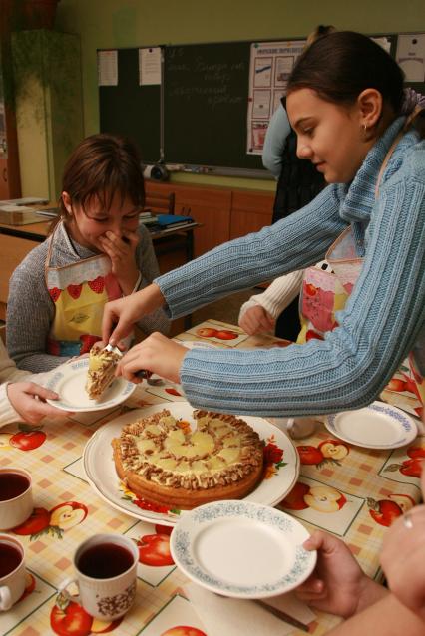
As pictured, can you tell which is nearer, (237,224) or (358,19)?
(358,19)

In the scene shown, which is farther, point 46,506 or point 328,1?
point 328,1

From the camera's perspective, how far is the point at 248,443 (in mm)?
1153

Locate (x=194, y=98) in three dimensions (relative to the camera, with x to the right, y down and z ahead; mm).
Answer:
(-178, -2127, 5188)

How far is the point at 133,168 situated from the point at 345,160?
84cm

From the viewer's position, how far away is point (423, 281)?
89 cm

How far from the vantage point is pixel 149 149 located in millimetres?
5605

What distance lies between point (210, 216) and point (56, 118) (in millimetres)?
2099

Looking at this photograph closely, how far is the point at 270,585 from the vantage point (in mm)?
801

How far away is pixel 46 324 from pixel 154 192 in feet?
9.92

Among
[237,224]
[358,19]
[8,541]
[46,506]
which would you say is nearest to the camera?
[8,541]

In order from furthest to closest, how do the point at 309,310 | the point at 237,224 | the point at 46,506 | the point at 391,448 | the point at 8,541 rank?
the point at 237,224 > the point at 309,310 > the point at 391,448 > the point at 46,506 > the point at 8,541

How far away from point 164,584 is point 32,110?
19.2ft

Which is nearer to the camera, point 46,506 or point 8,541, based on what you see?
point 8,541

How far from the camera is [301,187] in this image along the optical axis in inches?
113

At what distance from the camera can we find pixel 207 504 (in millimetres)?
957

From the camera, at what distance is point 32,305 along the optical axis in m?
1.74

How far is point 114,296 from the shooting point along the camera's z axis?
6.41 ft

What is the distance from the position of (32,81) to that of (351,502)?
580 cm

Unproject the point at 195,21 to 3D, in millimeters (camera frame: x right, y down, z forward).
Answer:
(-164, -2786, 5035)

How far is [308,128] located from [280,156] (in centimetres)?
182

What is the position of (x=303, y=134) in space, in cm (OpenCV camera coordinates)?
(20, -41, 119)

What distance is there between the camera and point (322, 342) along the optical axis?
0.98m
